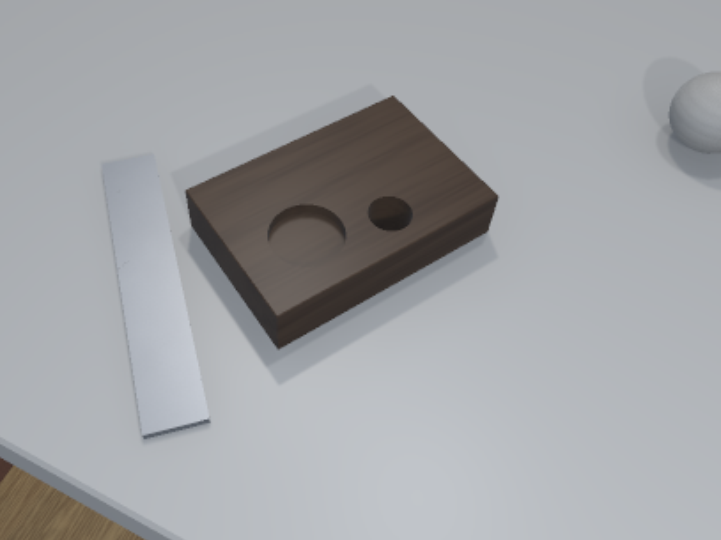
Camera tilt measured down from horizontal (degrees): 55°
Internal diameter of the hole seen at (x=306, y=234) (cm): 3.5cm
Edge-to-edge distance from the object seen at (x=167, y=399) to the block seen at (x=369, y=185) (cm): 1.0cm
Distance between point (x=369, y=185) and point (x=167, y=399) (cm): 13.3cm
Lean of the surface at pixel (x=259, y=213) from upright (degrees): 90°
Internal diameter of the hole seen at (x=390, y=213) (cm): 2.1cm
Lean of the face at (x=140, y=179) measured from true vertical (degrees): 90°
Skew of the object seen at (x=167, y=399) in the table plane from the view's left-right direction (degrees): 72°
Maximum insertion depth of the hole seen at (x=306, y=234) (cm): 0.6cm
